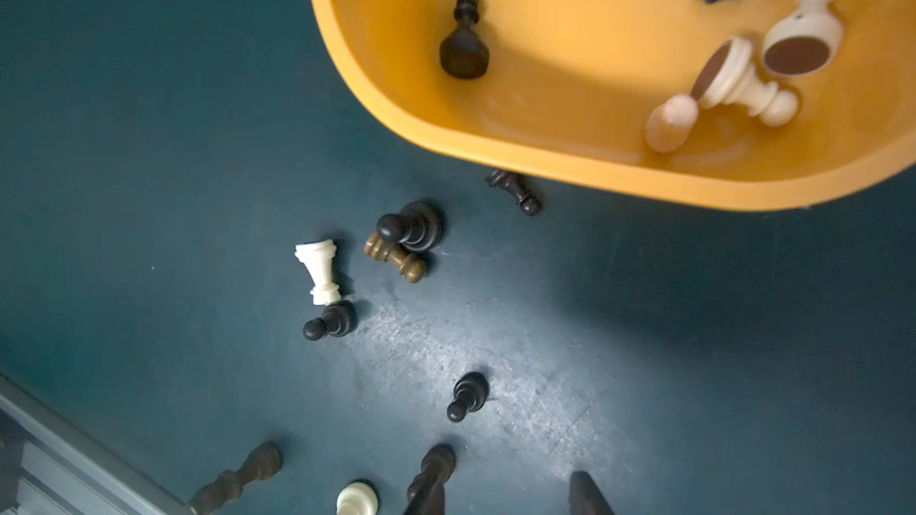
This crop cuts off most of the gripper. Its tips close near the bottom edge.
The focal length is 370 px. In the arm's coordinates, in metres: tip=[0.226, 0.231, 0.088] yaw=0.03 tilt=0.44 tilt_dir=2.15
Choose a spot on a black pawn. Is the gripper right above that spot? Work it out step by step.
Black pawn: pixel (472, 386)
Where the gripper would land: (536, 388)
Offset right in the image ≈ -0.029 m
Offset up in the image ≈ 0.000 m
Image right, in the arm's axes = (cos(yaw), sin(yaw)) = (cos(0.03), sin(0.03)) = (1.000, 0.030)
Image up, in the arm's axes = (-sin(yaw), cos(yaw)) = (-0.030, 1.000)
Move = offset right * image right + offset up * image up = -0.029 * (1.000, 0.030) + 0.000 * (-0.030, 1.000) = (-0.029, -0.001) m
New position = tip + move = (0.226, 0.231) + (-0.029, -0.001) = (0.197, 0.230) m
Length of the move = sqrt((-0.029)^2 + (-0.001)^2) = 0.029 m
Lined up (within 0.02 m)? 0.029 >= 0.02, so no
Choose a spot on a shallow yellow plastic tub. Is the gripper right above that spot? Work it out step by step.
Shallow yellow plastic tub: pixel (603, 39)
Where the gripper would land: (536, 388)
Offset right in the image ≈ 0.026 m
Offset up in the image ≈ 0.137 m
Image right, in the arm's axes = (cos(yaw), sin(yaw)) = (cos(0.03), sin(0.03)) = (1.000, 0.030)
Image up, in the arm's axes = (-sin(yaw), cos(yaw)) = (-0.030, 1.000)
Move = offset right * image right + offset up * image up = 0.026 * (1.000, 0.030) + 0.137 * (-0.030, 1.000) = (0.022, 0.138) m
New position = tip + move = (0.226, 0.231) + (0.022, 0.138) = (0.248, 0.369) m
Length of the move = sqrt(0.022^2 + 0.138^2) = 0.140 m
Lined up (within 0.02 m)? 0.140 >= 0.02, so no
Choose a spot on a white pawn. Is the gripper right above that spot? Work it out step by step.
White pawn: pixel (358, 501)
Where the gripper would land: (536, 388)
Offset right in the image ≈ -0.092 m
Offset up in the image ≈ -0.063 m
Image right, in the arm's axes = (cos(yaw), sin(yaw)) = (cos(0.03), sin(0.03)) = (1.000, 0.030)
Image up, in the arm's axes = (-sin(yaw), cos(yaw)) = (-0.030, 1.000)
Move = offset right * image right + offset up * image up = -0.092 * (1.000, 0.030) + (-0.063) * (-0.030, 1.000) = (-0.090, -0.066) m
New position = tip + move = (0.226, 0.231) + (-0.090, -0.066) = (0.136, 0.165) m
Length of the move = sqrt((-0.090)^2 + (-0.066)^2) = 0.112 m
Lined up (within 0.02 m)? 0.112 >= 0.02, so no
